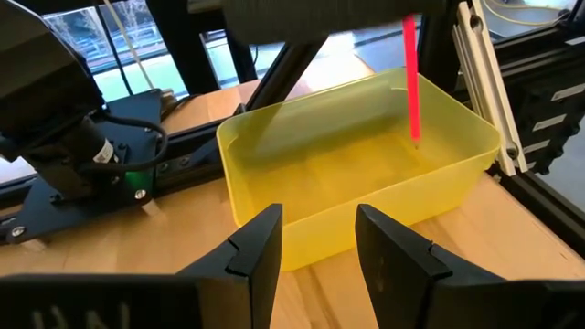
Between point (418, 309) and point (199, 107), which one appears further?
point (199, 107)

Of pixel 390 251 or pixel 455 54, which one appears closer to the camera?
pixel 390 251

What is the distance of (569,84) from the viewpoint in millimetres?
337

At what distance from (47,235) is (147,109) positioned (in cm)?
17.8

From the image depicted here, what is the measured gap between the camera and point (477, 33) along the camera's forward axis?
0.25 metres

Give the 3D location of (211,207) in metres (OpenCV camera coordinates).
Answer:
(-0.078, 0.038, 0.275)

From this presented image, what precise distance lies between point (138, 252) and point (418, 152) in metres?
0.27

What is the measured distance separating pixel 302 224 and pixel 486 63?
21.5cm

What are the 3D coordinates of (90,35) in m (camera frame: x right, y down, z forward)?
(-1.783, -1.155, 2.552)

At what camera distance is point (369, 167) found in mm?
282

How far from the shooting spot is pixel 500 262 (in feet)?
0.67

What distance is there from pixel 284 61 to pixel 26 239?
267 millimetres

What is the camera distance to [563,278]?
0.19m

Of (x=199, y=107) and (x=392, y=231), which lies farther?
(x=199, y=107)

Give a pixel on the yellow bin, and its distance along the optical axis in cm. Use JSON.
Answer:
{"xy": [366, 174], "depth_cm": 27.7}

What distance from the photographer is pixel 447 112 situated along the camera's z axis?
0.24 metres

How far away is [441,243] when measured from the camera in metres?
0.22

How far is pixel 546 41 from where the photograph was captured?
370 mm
